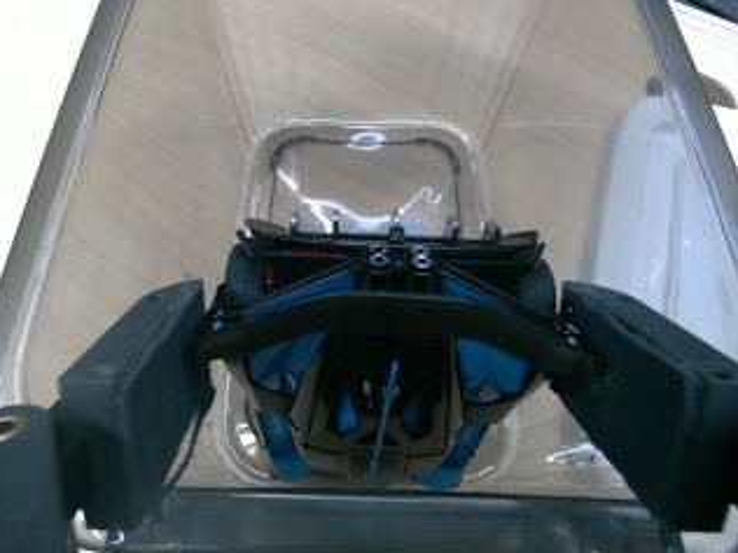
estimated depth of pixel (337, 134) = 0.29 m
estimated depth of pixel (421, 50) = 0.33 m
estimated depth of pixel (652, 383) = 0.07 m
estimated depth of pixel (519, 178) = 0.29 m
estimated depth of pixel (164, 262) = 0.25 m
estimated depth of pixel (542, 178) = 0.29 m
